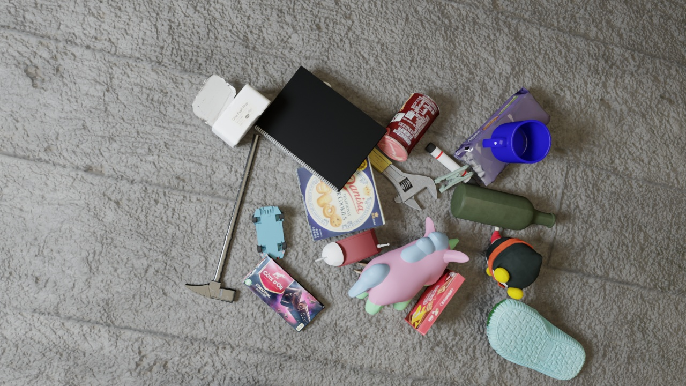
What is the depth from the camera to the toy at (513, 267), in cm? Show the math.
Edges: (486, 251), (537, 277)
Actual span across the view ≈ 11.4 cm
Span in pixels = √((537 − 486)² + (277 − 251)²) = 57 px
Focal length ≈ 490 px
Depth = focal length × actual span / span in pixels = 490 × 11.4 / 57 = 98.0 cm
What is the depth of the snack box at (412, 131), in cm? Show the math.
Edges: (429, 96), (387, 156)
Actual span across the view ≈ 14.2 cm
Span in pixels = √((429 − 387)² + (156 − 96)²) = 73 px
Depth = focal length × actual span / span in pixels = 490 × 14.2 / 73 = 95.3 cm
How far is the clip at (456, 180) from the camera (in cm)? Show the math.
Edges: (438, 189), (473, 172)
Actual span across the view ≈ 7.7 cm
Span in pixels = √((473 − 438)² + (189 − 172)²) = 39 px
Depth = focal length × actual span / span in pixels = 490 × 7.7 / 39 = 96.7 cm
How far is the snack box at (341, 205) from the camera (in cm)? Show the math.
Edges: (303, 204), (376, 187)
Actual span across the view ≈ 14.5 cm
Span in pixels = √((376 − 303)² + (204 − 187)²) = 75 px
Depth = focal length × actual span / span in pixels = 490 × 14.5 / 75 = 94.7 cm
